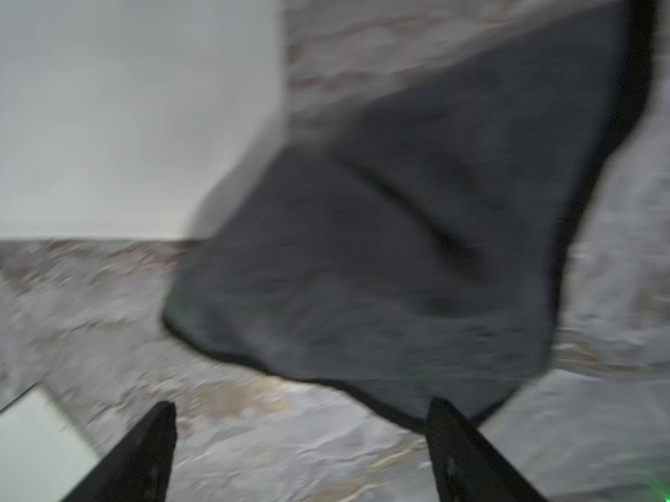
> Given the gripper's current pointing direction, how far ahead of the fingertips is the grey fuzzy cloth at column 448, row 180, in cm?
Close to 8.3 cm.
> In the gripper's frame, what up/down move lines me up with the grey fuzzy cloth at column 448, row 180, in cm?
It's 4.2 cm up in the gripper's frame.
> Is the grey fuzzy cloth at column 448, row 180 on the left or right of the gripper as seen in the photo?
Easy: right.
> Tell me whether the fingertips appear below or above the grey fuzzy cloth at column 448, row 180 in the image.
The fingertips appear below the grey fuzzy cloth at column 448, row 180 in the image.
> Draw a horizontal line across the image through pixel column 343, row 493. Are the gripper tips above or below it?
The gripper tips appear above pixel column 343, row 493 in the image.
